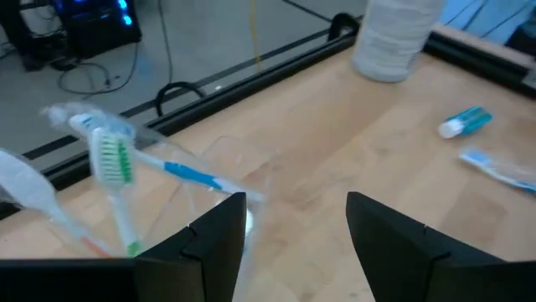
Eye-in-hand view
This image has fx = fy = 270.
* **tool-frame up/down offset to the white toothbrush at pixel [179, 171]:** down 2.8cm
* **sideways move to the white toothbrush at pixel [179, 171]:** left 7.9cm
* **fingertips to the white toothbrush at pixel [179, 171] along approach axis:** 9.2cm
